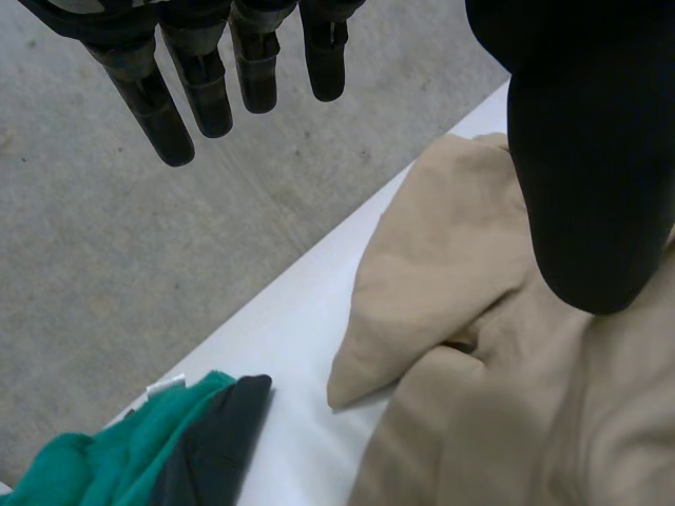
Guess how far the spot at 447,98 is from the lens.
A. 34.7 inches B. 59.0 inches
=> A
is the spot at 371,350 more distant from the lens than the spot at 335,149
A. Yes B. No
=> B
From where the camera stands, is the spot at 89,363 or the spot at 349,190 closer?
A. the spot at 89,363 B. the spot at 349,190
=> A
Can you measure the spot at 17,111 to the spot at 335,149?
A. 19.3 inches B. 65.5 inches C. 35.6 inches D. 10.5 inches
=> A
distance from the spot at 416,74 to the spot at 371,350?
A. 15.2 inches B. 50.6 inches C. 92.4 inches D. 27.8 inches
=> D
